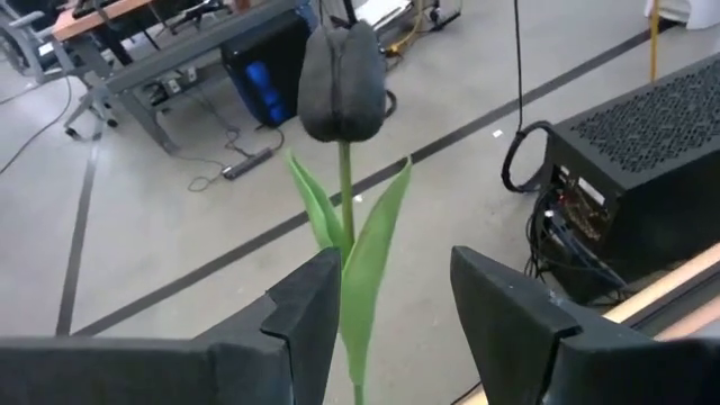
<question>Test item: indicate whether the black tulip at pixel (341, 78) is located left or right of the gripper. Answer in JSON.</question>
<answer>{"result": "left"}</answer>
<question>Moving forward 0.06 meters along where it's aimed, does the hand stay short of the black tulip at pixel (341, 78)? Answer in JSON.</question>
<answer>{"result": false}</answer>
